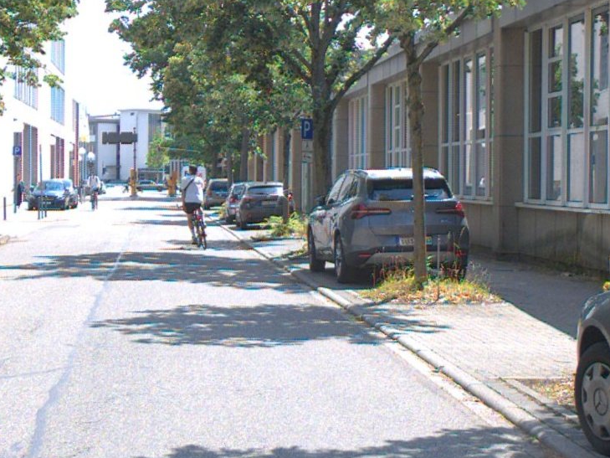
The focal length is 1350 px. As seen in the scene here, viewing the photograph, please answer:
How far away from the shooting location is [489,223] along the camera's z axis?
2779cm

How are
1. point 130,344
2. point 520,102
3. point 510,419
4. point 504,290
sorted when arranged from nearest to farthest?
point 510,419
point 130,344
point 504,290
point 520,102

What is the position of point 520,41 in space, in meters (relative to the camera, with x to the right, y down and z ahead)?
(3.98, -3.32, 25.31)

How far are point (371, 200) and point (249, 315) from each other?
4.72 meters

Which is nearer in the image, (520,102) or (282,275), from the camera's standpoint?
(282,275)

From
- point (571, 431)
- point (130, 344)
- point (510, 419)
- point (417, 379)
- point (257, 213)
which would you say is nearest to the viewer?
point (571, 431)

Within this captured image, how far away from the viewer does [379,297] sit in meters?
17.2

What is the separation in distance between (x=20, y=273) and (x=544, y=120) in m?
9.47

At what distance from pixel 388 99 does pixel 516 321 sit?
2577 cm

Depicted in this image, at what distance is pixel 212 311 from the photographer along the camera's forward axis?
52.2 feet

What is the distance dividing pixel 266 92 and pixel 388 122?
1079 cm

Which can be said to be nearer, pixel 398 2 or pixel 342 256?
pixel 398 2

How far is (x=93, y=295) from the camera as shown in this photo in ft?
58.8

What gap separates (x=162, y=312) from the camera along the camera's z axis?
15526 millimetres

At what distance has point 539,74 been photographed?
25.4m

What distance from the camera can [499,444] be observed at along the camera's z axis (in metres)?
8.11

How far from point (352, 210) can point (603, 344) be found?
12.4m

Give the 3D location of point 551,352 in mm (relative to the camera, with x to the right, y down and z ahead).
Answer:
(2197, 1039, 12310)

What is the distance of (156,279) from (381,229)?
3.57 metres

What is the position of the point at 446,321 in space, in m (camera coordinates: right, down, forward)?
(1.53, 0.95, 14.94)

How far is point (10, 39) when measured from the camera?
3551cm

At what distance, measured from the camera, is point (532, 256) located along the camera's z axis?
81.0 ft

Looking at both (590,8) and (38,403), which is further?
(590,8)
